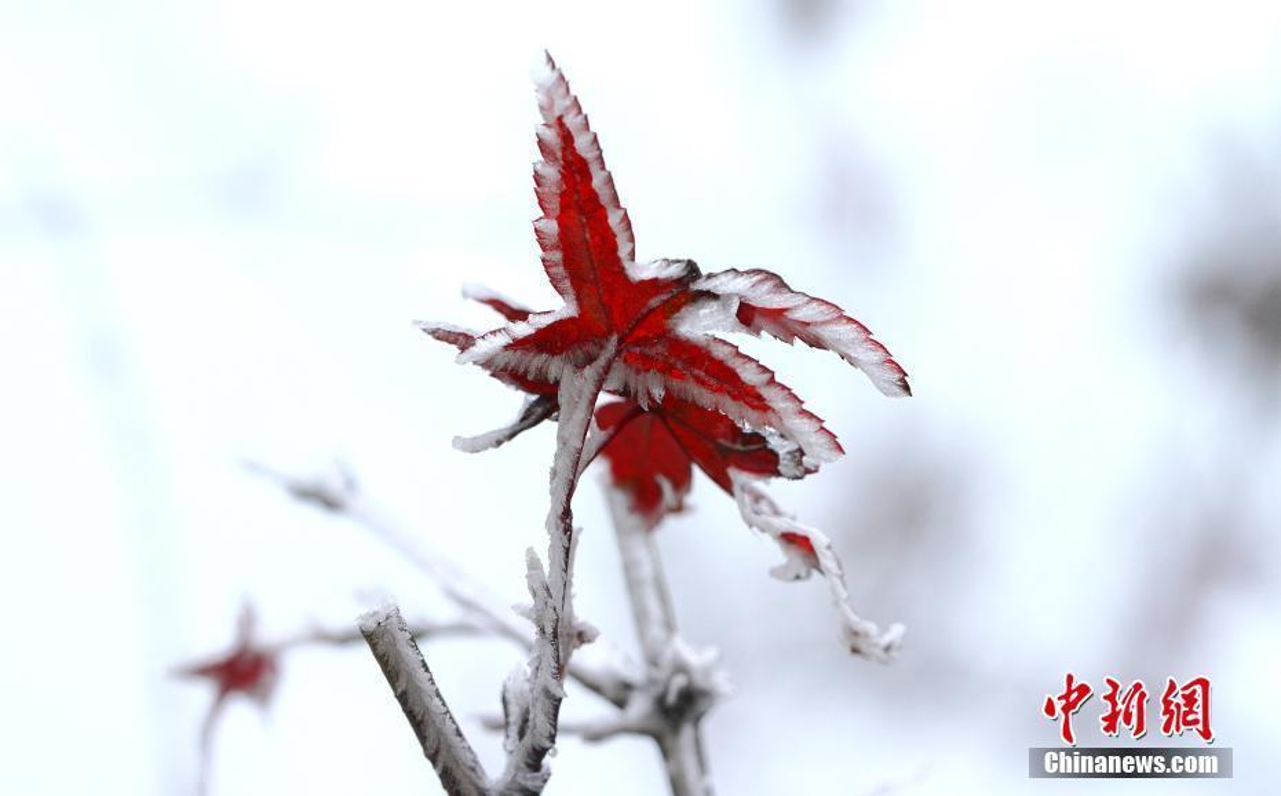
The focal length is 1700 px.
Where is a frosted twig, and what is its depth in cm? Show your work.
Pixel: (441, 572)
Endpoints: (248, 462), (626, 698)
Span in pixels = √((626 - 248)² + (698 - 462)²) = 446 px
Physical span ≈ 6.1 cm
Depth = focal length · physical span / span in pixels = 1700 · 6.1 / 446 = 23.3 cm
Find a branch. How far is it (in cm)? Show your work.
Pixel: (553, 591)
Endpoints: (519, 793), (610, 339)
Span in pixels = √((610 - 519)² + (793 - 339)²) = 463 px
Physical span ≈ 4.2 cm
Depth = focal length · physical span / span in pixels = 1700 · 4.2 / 463 = 15.4 cm
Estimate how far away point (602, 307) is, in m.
0.16
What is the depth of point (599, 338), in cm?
16.4
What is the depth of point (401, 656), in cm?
15.0
